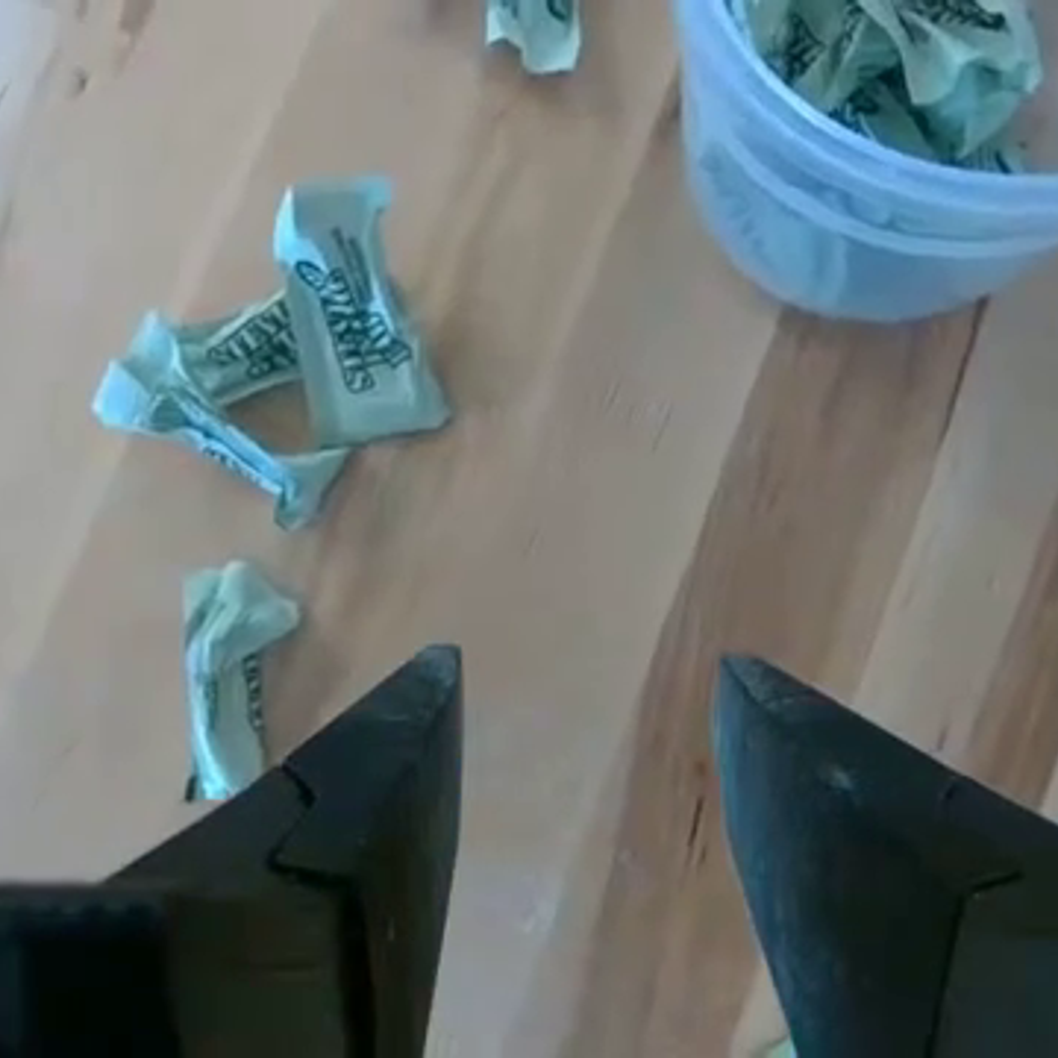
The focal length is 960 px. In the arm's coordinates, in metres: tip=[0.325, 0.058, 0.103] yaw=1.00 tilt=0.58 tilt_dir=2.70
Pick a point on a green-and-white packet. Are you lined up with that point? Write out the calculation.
Green-and-white packet: pixel (545, 48)
Going straight down, the gripper lands at: (603, 727)
Error right in the picture: about -0.011 m
Error up in the picture: about 0.159 m
Picture right, in the arm's axes = (cos(yaw), sin(yaw)) = (cos(1.00), sin(1.00)) = (0.540, 0.841)
Picture up, in the arm's axes = (-sin(yaw), cos(yaw)) = (-0.841, 0.540)
Move = error right * picture right + error up * picture up = -0.011 * (0.540, 0.841) + 0.159 * (-0.841, 0.540) = (-0.140, 0.077) m
Target = tip + move = (0.325, 0.058) + (-0.140, 0.077) = (0.185, 0.135) m
Distance to move = sqrt((-0.140)^2 + 0.077^2) = 0.160 m
Lined up (within 0.02 m)? 0.160 >= 0.02, so no
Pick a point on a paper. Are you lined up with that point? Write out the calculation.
Paper: pixel (374, 395)
Going straight down, the gripper lands at: (603, 727)
Error right in the picture: about -0.050 m
Error up in the picture: about 0.075 m
Picture right, in the arm's axes = (cos(yaw), sin(yaw)) = (cos(1.00), sin(1.00)) = (0.540, 0.841)
Picture up, in the arm's axes = (-sin(yaw), cos(yaw)) = (-0.841, 0.540)
Move = error right * picture right + error up * picture up = -0.050 * (0.540, 0.841) + 0.075 * (-0.841, 0.540) = (-0.090, -0.002) m
Target = tip + move = (0.325, 0.058) + (-0.090, -0.002) = (0.235, 0.056) m
Distance to move = sqrt((-0.090)^2 + (-0.002)^2) = 0.090 m
Lined up (within 0.02 m)? 0.090 >= 0.02, so no
